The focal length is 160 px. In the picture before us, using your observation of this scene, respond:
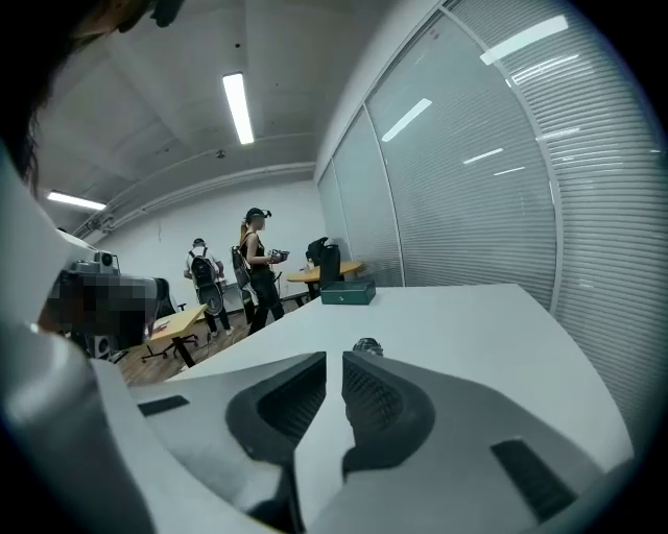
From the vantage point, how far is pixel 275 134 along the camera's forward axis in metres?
2.505

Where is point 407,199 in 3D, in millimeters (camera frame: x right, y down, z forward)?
(561, -538, 1100)

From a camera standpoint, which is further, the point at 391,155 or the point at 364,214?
the point at 364,214

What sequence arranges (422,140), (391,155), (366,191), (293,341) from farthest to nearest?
(366,191) > (391,155) > (422,140) > (293,341)

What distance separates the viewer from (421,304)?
56.1 cm

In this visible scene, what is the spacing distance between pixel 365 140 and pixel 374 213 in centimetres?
76.4

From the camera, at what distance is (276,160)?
9.507 feet

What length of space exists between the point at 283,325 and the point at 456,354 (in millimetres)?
594

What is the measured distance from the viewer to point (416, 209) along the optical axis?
1.041 meters

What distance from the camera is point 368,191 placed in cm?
154.0

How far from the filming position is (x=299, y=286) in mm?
3222

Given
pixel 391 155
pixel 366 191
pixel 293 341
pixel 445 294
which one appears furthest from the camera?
pixel 366 191

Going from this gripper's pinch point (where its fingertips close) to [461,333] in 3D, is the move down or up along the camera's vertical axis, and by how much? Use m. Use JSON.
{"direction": "down", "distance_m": 0.116}

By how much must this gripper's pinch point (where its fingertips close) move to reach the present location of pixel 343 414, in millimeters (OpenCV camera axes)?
(23, 201, 112)

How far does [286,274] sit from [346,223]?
1655mm

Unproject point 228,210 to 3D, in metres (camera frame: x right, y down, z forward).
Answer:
(-2.170, -1.210, 2.758)

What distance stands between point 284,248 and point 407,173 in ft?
8.652

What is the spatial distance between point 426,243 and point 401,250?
11.40 inches

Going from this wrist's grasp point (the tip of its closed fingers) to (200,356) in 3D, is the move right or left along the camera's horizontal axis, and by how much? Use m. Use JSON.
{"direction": "left", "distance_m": 1.723}

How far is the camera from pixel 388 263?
1532 millimetres

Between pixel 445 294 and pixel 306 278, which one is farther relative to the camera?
pixel 306 278

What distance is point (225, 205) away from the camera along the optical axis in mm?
2737

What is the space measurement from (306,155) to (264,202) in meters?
1.402

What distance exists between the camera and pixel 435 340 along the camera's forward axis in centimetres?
34.6

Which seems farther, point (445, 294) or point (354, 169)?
point (354, 169)

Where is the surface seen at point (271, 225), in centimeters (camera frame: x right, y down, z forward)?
(-127.6, -88.8, 303.0)

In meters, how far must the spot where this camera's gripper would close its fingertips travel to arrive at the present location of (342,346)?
0.358
